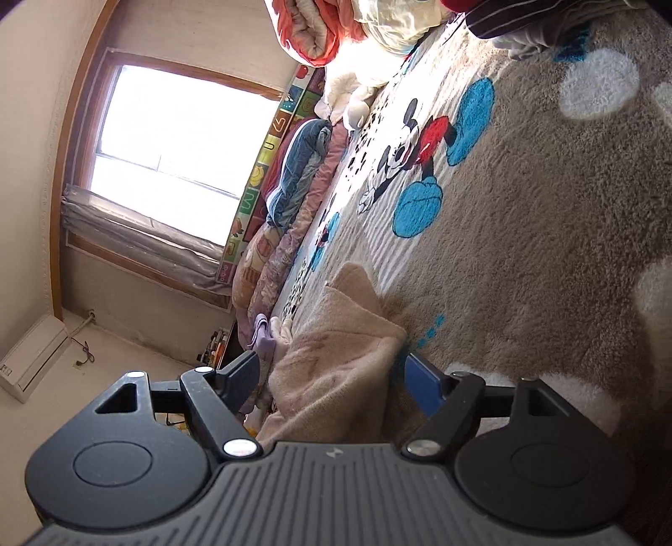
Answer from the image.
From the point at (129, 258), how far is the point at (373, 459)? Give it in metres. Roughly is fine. 2.45 m
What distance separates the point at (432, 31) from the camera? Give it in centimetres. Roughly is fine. 48 cm
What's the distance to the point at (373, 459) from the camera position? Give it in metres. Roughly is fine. 0.05 m
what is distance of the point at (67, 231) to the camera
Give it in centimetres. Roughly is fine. 185 cm
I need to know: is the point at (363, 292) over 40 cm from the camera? No
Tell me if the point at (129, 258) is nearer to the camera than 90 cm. No
